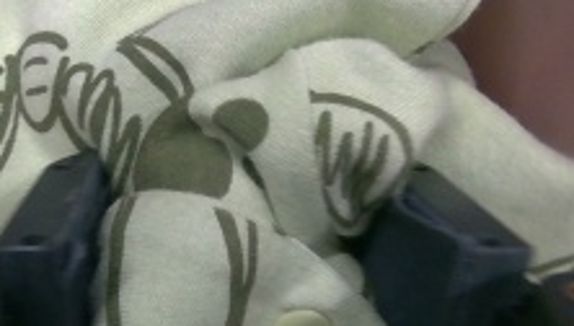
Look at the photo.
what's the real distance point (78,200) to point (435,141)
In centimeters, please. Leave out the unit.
5.7
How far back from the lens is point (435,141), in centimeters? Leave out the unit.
9.6
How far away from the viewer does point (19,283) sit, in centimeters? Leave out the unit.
6.5
